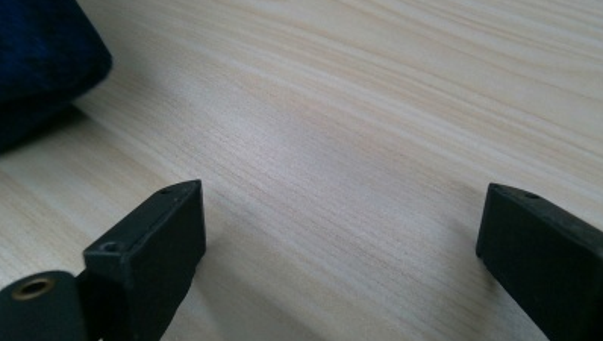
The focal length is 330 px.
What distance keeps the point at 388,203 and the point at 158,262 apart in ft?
0.241

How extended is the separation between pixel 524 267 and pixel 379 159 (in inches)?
2.26

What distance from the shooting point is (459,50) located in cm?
14.2

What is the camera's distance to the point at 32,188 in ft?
0.377

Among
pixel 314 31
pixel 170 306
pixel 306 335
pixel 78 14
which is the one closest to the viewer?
pixel 170 306

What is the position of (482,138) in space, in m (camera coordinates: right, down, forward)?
(0.067, -0.012, 0.120)

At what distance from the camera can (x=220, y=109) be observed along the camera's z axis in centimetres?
12.9

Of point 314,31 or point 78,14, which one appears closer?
point 78,14

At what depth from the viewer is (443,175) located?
11.4 centimetres

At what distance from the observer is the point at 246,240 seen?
105mm

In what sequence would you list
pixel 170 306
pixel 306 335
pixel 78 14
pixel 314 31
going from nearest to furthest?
pixel 170 306
pixel 306 335
pixel 78 14
pixel 314 31

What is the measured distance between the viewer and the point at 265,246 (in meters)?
0.104

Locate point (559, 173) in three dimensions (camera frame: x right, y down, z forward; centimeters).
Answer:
(9.1, 0.1, 11.3)

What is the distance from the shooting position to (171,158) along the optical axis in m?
0.119

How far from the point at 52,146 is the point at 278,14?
4.27 inches

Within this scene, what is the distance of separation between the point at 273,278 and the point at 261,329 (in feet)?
0.047

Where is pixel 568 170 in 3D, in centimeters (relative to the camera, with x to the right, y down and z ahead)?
(9.4, 0.0, 11.3)

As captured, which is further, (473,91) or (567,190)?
(473,91)

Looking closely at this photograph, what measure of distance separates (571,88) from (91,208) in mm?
187

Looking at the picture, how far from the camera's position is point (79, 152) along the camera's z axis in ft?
0.398

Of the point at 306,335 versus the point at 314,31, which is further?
the point at 314,31

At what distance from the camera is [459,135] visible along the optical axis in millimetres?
121

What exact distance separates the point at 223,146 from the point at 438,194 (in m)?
0.078
